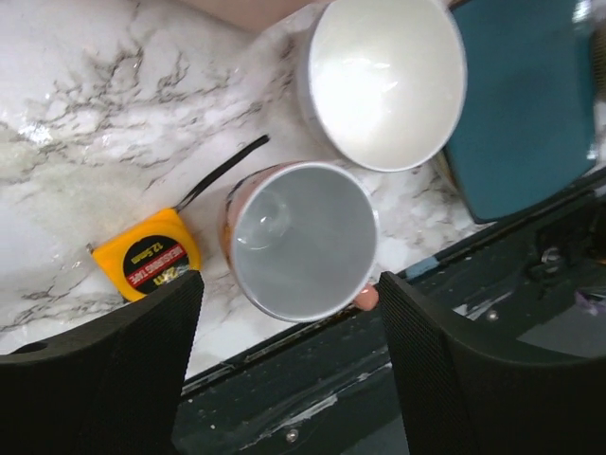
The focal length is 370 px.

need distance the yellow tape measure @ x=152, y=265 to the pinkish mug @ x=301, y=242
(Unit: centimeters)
9.8
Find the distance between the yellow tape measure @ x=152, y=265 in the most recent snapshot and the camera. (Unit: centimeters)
23.6
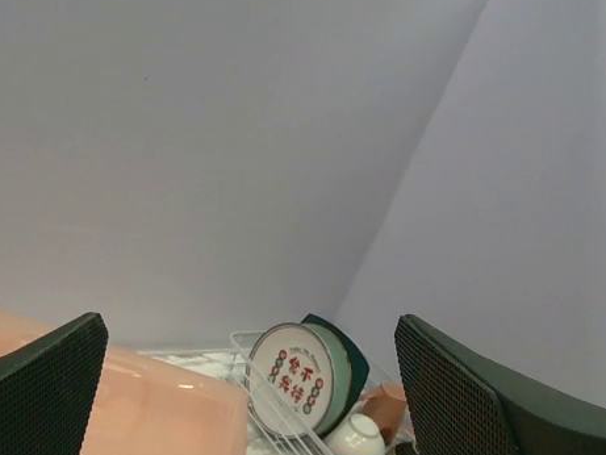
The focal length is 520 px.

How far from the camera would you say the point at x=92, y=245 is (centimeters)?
82.4
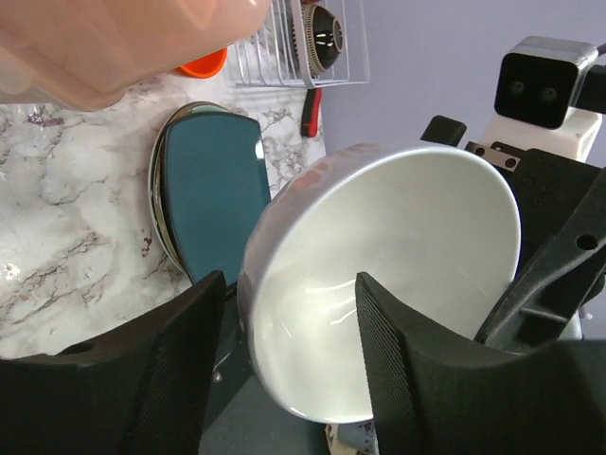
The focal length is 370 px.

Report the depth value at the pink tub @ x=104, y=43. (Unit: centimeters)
14.6
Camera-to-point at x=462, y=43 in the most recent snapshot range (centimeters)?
66.9
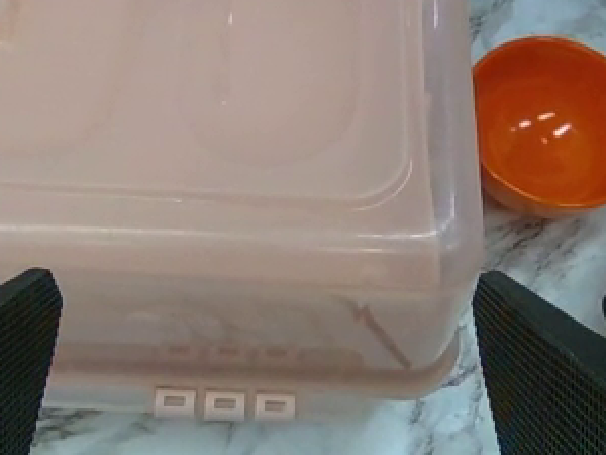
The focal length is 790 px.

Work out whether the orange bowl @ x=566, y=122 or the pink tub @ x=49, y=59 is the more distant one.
orange bowl
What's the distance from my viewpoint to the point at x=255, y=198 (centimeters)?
24.4
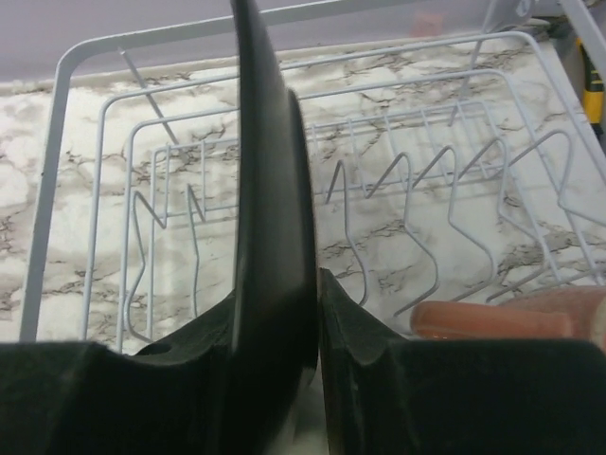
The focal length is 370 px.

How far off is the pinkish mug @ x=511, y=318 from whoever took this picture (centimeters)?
15.6
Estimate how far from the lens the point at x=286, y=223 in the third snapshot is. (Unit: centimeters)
11.4
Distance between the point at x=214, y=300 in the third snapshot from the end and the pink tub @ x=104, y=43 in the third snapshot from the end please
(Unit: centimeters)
11.3
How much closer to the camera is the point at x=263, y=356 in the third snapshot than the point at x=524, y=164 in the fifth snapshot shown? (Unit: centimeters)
16.9
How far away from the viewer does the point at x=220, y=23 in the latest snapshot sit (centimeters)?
22.6
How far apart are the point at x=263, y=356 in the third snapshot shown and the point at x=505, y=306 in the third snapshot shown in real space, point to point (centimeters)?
10.2
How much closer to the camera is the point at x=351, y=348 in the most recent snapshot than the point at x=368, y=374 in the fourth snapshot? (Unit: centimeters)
24.1
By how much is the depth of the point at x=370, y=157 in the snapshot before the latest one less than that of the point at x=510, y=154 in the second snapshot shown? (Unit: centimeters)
75.3
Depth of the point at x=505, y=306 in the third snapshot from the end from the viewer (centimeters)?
15.5
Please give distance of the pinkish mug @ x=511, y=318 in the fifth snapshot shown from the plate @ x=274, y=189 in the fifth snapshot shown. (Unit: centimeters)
12.2
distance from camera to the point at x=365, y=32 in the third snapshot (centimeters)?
72.1
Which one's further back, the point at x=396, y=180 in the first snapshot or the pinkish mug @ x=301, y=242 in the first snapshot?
point at x=396, y=180 in the first snapshot
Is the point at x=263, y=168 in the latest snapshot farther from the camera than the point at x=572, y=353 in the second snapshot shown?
nope
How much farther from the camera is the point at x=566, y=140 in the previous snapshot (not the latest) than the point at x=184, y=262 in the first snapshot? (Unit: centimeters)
23.0
